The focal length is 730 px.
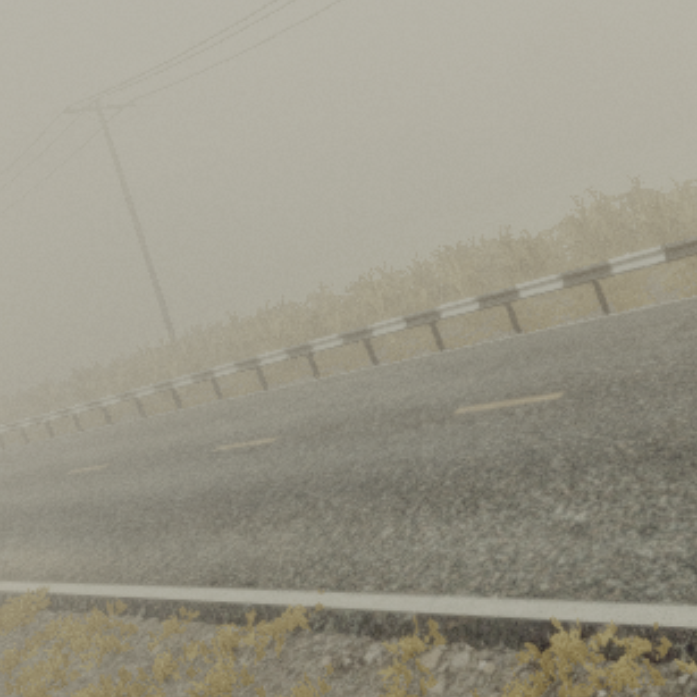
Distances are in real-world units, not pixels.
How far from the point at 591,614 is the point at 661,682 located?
0.80 meters

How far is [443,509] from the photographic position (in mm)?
7762

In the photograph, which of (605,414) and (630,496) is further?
(605,414)

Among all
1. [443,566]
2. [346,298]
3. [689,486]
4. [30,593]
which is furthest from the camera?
[346,298]

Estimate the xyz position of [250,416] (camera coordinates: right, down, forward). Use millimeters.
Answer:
(-1896, 1280, 16443)

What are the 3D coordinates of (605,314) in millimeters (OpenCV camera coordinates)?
(4683, -595, 12806)

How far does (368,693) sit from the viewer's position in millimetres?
6006

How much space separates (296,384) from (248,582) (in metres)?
9.99

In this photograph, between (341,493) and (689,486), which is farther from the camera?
(341,493)

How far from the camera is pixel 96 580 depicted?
1092cm

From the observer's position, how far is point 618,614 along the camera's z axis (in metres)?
5.09

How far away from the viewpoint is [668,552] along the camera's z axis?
5.34 m

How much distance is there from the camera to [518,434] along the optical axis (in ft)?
28.1

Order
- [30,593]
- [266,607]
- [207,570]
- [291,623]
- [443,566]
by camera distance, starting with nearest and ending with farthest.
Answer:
[443,566] → [291,623] → [266,607] → [207,570] → [30,593]

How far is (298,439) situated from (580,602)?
25.5 feet

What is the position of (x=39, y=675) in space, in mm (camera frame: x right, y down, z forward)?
(-3074, 3261, 9183)

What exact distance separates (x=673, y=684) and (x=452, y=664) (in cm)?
172

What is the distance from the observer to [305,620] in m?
7.29

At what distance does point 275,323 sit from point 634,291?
38.3 ft

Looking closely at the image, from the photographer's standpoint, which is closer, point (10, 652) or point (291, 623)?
point (291, 623)

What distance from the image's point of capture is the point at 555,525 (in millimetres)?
6434
